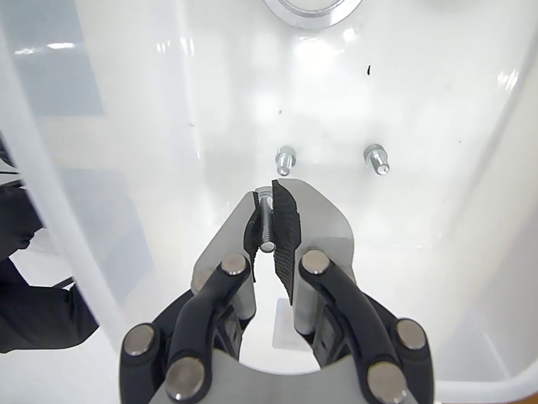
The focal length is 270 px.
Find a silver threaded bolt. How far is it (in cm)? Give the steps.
Position in the image: (267, 208)
Endpoints: (263, 187), (268, 252)
Size in pixels = sqrt((268 - 263)^2 + (252 - 187)^2) = 65 px
True size ≈ 3.1 cm
Depth = focal length * true size / size in pixels = 270 * 3.1 / 65 = 12.9 cm
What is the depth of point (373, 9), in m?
0.12
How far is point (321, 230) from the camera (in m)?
0.10
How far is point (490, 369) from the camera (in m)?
0.13
